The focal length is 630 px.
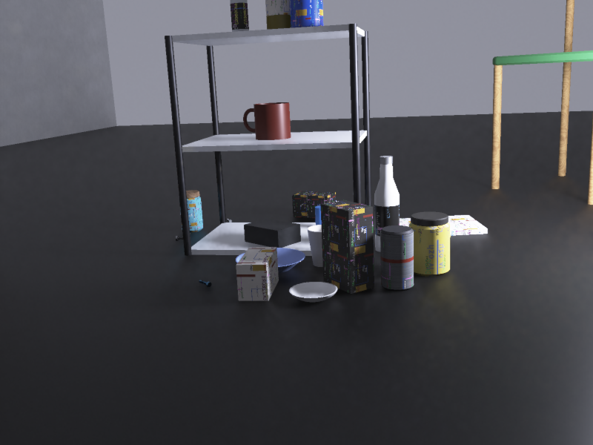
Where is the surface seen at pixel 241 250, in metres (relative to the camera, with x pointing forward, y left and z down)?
(1.563, 0.138, 0.069)

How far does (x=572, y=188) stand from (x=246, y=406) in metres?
1.740

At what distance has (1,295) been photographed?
1349 mm

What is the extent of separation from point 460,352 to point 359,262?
0.329m

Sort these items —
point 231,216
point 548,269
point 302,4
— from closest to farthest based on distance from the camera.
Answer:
point 548,269 < point 302,4 < point 231,216

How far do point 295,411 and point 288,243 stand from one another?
0.782 metres

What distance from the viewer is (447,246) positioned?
132.9 cm

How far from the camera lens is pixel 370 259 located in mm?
1264

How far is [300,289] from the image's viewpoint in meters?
1.265

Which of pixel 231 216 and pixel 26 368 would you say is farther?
pixel 231 216

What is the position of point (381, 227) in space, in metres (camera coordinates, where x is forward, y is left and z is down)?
(1.516, -0.206, 0.012)

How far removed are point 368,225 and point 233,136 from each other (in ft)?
2.100

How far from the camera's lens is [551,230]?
5.433ft

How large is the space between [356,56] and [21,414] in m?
0.976

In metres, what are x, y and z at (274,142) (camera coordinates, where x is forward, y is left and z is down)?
(1.535, 0.054, -0.197)

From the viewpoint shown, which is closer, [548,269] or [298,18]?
[548,269]

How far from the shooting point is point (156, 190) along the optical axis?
256.3 centimetres

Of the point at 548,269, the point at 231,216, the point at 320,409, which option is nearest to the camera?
the point at 320,409

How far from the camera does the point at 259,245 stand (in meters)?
1.600

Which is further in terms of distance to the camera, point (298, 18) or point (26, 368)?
point (298, 18)

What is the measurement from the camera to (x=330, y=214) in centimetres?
126.7

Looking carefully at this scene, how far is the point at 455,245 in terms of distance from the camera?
5.123ft

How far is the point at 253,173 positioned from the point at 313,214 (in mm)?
998
